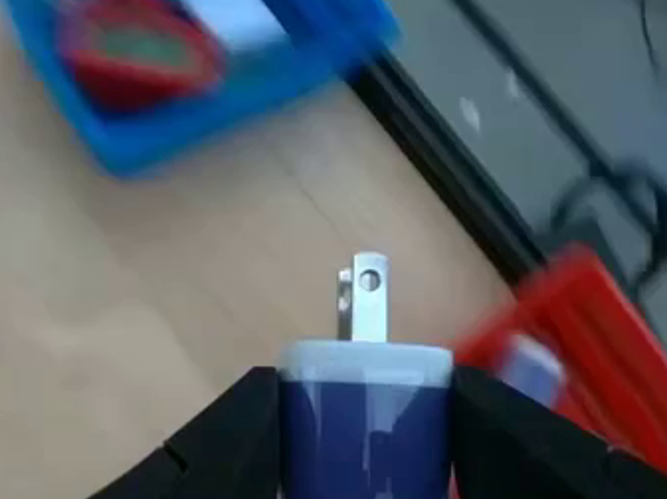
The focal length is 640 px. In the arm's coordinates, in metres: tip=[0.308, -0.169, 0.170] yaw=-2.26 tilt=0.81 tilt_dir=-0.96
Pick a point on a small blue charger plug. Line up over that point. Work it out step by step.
Small blue charger plug: at (367, 442)
Where the gripper would land: (361, 391)
Offset right in the image ~ -0.004 m
Offset up in the image ~ -0.011 m
Image right, in the arm's axes = (cos(yaw), sin(yaw)) = (cos(-2.26), sin(-2.26)) = (-0.636, -0.772)
Image up, in the arm's axes = (-sin(yaw), cos(yaw)) = (0.772, -0.636)
Move = offset right * image right + offset up * image up = -0.004 * (-0.636, -0.772) + (-0.011) * (0.772, -0.636) = (-0.006, 0.010) m
Goal = tip + move = (0.308, -0.169) + (-0.006, 0.010) = (0.302, -0.159) m
Distance to move = sqrt((-0.006)**2 + 0.010**2) = 0.012 m
Already lined up (within 0.02 m)? 0.012 < 0.02, so yes
